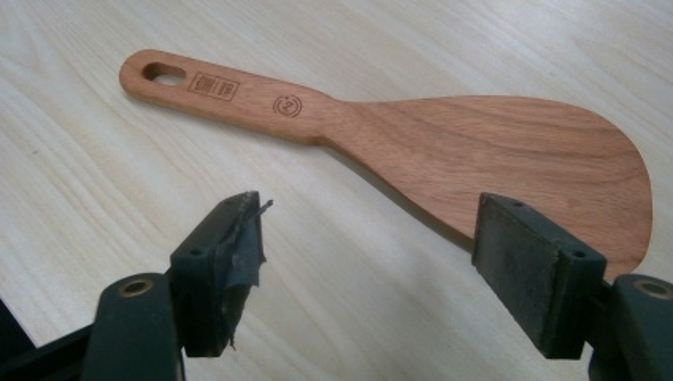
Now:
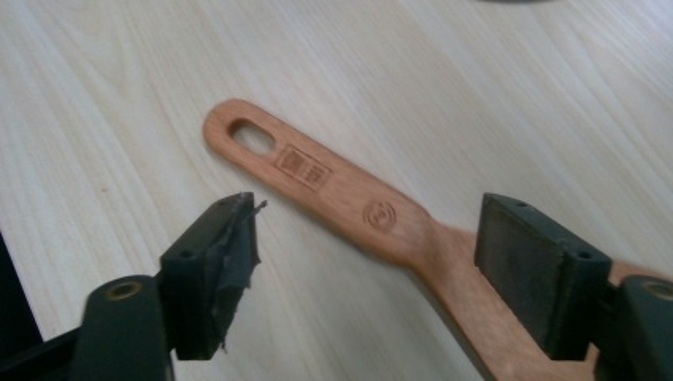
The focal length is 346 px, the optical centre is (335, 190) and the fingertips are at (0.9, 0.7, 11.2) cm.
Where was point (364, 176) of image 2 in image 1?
[267, 80]
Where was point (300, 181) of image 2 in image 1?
[214, 96]
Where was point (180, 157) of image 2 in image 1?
[103, 110]
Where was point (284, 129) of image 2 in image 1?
[191, 62]
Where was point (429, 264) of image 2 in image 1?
[338, 131]
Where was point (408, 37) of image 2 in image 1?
out of view
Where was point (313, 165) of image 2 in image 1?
[223, 83]
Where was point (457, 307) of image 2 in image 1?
[370, 158]
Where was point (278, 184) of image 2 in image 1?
[195, 104]
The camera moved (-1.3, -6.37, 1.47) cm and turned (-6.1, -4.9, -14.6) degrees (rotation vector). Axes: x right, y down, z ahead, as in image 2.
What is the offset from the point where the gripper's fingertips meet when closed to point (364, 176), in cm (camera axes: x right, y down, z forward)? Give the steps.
Same point in image 1: (267, 80)
Lens distortion: small
Corrected for the turn = (267, 80) rotated by (6.1, 4.9, 14.6) degrees = (330, 29)
Parallax in y = 29 - 176 = -147 px
Pixels from centre = 29 - 190 = -161 px
Depth = (focal length × move down - pixels from centre × move ahead) / parallax = (346 × (-6.37) - (-161) × 1.47) / (-147) = (-2204.02 - (-236.67)) / (-147) = -1967.35 / (-147) = 13.4 cm
Right of the camera = (x - centre x) × depth / focal length = (364 - 335) × 13.4 / 346 = 1.1 cm
Down from the camera = (y - centre y) × depth / focal length = (176 - 190) × 13.4 / 346 = -0.5 cm
From the fingertips = (right, down, depth) - fingertips = (1.1, -0.5, 13.4) - (0.9, 0.7, 11.2) = (0.2, -1.2, 2.2) cm
Between the fingers? no
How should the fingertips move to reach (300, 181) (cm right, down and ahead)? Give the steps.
Same point in image 1: (214, 96)
Lens distortion: small
Corrected for the turn = (214, 96) rotated by (6.1, 4.9, 14.6) degrees = (274, 34)
Parallax in y = 34 - 181 = -147 px
Pixels from centre = 34 - 190 = -156 px
Depth = (focal length × move down - pixels from centre × move ahead) / parallax = (346 × (-6.37) - (-156) × 1.47) / (-147) = (-2204.02 - (-229.32)) / (-147) = -1974.7 / (-147) = 13.4 cm
Right of the camera = (x - centre x) × depth / focal length = (300 - 335) × 13.4 / 346 = -1.4 cm
Down from the camera = (y - centre y) × depth / focal length = (181 - 190) × 13.4 / 346 = -0.3 cm
From the fingertips = (right, down, depth) - fingertips = (-1.4, -0.3, 13.4) - (0.9, 0.7, 11.2) = (-2.3, -1.0, 2.2) cm
Between the fingers? no
